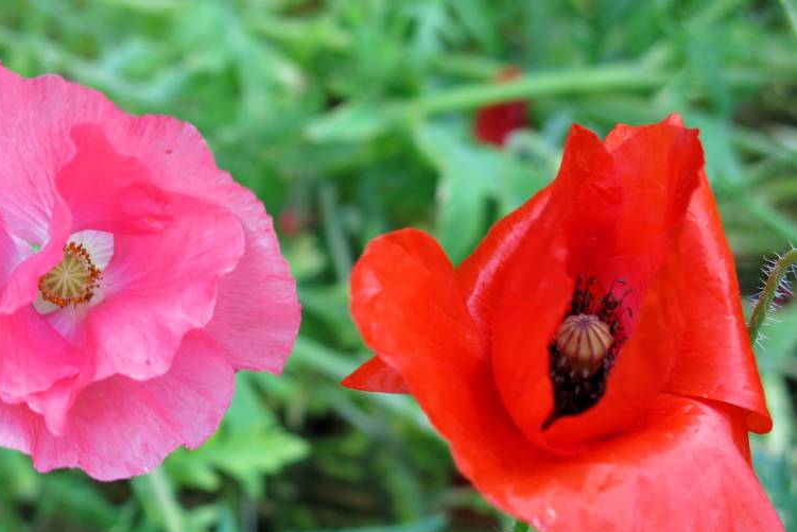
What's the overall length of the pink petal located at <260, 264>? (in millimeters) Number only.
44
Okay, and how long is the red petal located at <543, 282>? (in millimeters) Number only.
43
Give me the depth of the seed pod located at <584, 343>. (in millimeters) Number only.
242
